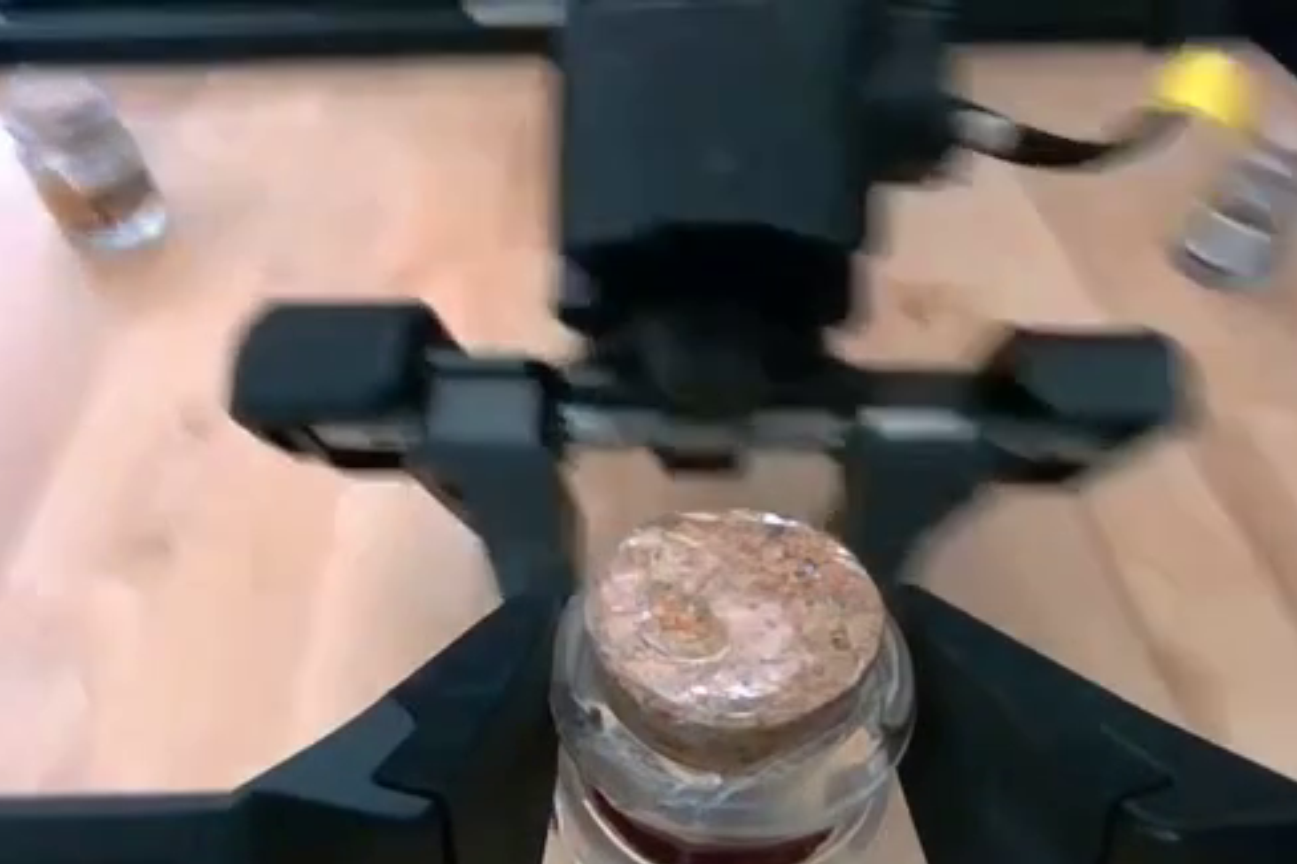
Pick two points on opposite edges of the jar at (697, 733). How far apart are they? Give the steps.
Physical size ≈ 3.4 cm
Edge pixels: (559, 733), (907, 733)
Size in the image = 907 − 559 = 348 px
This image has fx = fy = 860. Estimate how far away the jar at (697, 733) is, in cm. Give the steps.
Depth = focal length × physical size ÷ size in the image = 860 × 3.4 ÷ 348 = 8.4 cm
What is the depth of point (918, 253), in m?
0.357
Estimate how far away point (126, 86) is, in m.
0.448
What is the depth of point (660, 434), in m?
0.181
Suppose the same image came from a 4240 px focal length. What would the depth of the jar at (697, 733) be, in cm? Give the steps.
Depth = focal length × physical size ÷ size in the image = 4240 × 3.4 ÷ 348 = 41.4 cm
